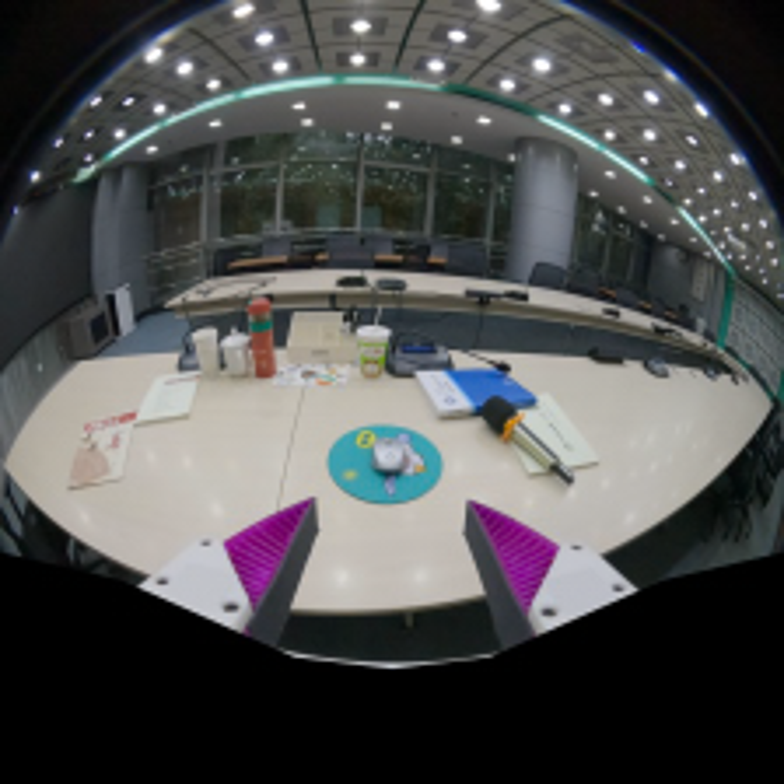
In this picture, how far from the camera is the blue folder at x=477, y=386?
81.0 cm.
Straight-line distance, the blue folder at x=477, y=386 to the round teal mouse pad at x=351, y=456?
40.7 cm.
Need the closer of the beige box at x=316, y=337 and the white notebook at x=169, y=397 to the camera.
The white notebook.
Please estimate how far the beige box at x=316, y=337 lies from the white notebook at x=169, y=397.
49.7 cm.
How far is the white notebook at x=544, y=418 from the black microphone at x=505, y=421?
17.2 cm.
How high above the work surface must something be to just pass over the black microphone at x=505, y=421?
7.2 cm.
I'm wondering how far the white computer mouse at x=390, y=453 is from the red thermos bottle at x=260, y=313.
50.8 cm.
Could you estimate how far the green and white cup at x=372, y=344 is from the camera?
80.9 cm.
